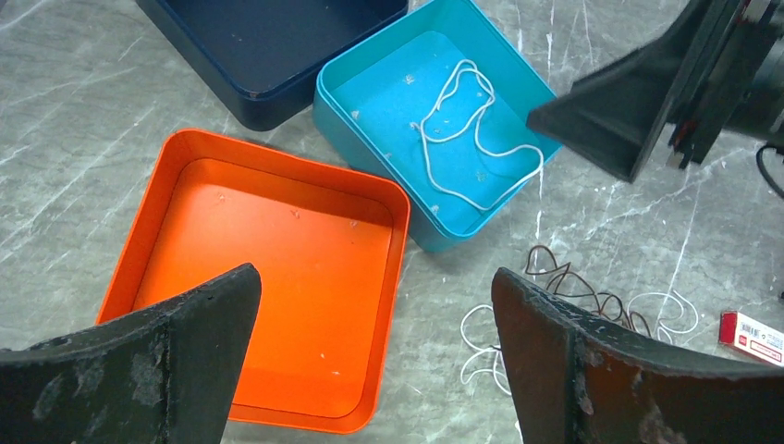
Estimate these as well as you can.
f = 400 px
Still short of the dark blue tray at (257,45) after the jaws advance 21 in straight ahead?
no
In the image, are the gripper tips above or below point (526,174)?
below
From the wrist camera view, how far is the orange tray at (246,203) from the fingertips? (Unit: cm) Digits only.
22.0
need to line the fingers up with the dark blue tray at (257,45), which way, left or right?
left
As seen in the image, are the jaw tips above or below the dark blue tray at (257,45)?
below
